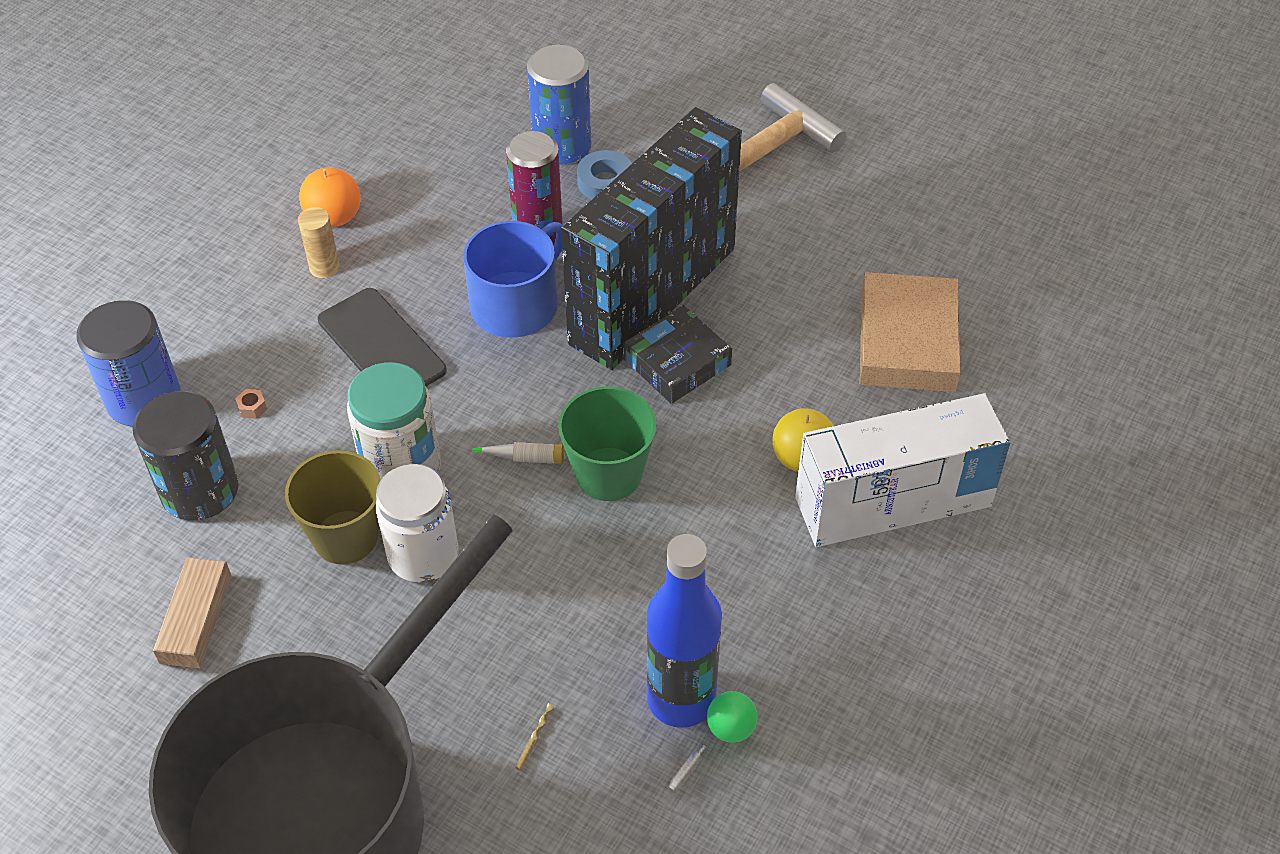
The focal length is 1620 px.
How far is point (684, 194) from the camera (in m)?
1.56
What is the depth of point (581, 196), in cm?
177.8
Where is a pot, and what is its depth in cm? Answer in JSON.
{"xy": [303, 746], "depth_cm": 137.1}
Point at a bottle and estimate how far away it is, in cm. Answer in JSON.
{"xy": [683, 638], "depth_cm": 127.1}
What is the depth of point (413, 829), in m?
1.28
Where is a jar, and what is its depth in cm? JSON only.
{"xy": [393, 418], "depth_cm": 144.0}
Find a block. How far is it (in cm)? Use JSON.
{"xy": [192, 613], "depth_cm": 142.7}
